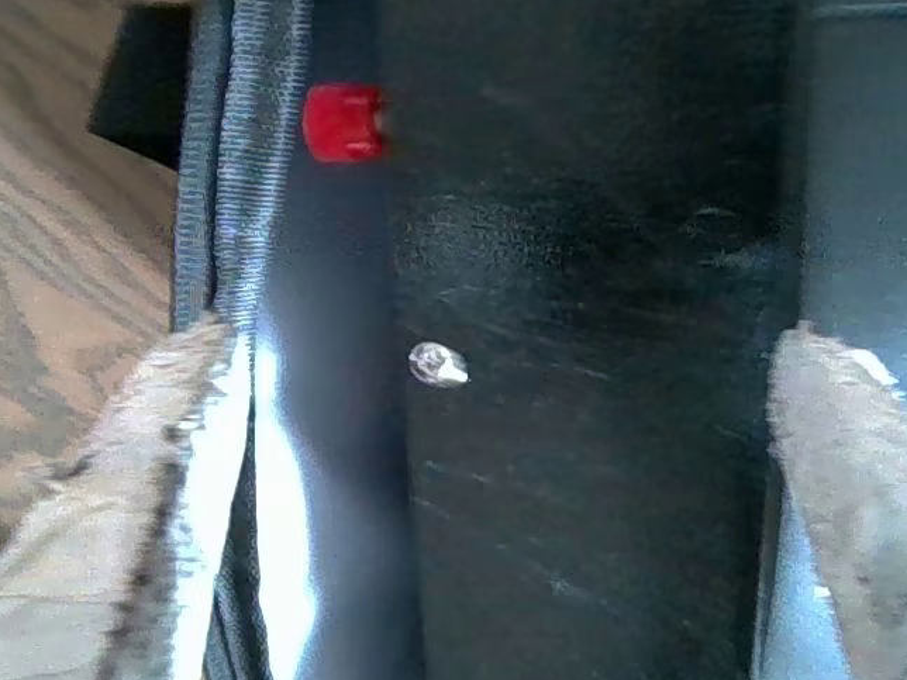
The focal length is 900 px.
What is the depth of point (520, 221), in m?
0.145
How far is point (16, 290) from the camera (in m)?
0.370
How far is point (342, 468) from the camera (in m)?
0.183
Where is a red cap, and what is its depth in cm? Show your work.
Pixel: (342, 134)
Edges: (342, 83), (342, 162)
Size in pixels = 162 − 83 = 79 px
True size ≈ 1.3 cm
Depth = focal length × true size / size in pixels = 900 × 1.3 / 79 = 14.8 cm
